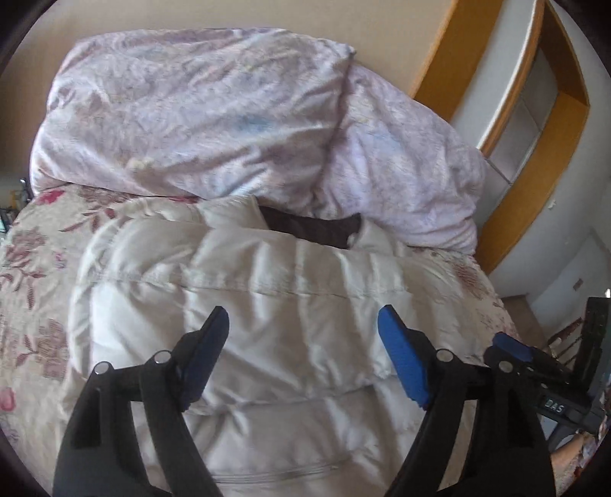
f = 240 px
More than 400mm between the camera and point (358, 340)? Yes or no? no
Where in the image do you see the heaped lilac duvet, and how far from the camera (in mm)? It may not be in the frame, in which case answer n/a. (199, 115), 299mm
